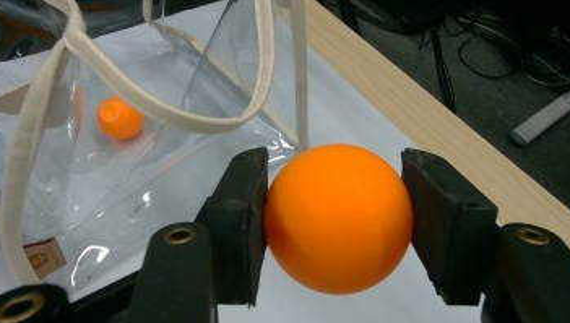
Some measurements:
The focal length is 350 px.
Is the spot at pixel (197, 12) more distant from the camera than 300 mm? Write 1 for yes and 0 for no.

1

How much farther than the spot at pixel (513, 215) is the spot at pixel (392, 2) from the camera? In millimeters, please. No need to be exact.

1189 mm

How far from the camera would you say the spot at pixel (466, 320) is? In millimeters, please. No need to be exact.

272 mm

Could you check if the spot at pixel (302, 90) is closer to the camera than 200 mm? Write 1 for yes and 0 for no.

0

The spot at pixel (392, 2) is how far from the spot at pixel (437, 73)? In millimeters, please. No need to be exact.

404 mm

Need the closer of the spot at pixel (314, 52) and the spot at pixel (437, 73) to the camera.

the spot at pixel (314, 52)

